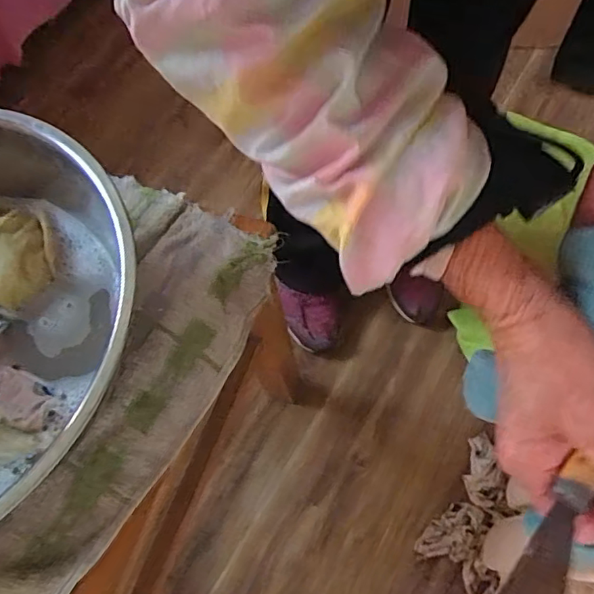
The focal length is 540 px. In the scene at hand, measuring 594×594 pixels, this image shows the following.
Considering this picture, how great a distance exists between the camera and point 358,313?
892mm

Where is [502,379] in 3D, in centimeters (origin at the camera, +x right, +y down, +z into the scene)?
(10.3, 4.1, 27.0)

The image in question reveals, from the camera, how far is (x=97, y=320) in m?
0.396

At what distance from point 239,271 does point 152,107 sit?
779mm

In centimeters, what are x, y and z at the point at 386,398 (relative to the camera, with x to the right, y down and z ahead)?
(14.1, 15.9, 84.8)

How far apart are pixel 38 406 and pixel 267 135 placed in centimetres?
24.4

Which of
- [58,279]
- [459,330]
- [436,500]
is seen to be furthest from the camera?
[459,330]

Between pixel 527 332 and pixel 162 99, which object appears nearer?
pixel 527 332

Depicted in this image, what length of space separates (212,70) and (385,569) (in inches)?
28.35

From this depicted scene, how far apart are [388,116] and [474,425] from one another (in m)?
0.662

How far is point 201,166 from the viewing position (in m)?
1.046

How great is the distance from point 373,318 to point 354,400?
140 millimetres

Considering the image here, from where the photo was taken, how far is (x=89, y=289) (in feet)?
1.332

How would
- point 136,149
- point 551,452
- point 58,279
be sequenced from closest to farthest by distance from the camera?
point 551,452 → point 58,279 → point 136,149

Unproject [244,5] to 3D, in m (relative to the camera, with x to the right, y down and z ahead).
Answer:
(-0.021, -0.117, 0.213)

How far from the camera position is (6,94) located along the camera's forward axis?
1.064 meters

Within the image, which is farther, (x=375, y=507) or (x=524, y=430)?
(x=375, y=507)

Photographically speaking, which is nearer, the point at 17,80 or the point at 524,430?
the point at 524,430

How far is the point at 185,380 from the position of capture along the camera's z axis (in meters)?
0.400

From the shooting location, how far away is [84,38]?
3.500 ft

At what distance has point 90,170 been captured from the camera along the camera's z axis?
0.353 meters

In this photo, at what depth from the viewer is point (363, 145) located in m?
0.233

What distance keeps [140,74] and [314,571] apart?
3.162 feet
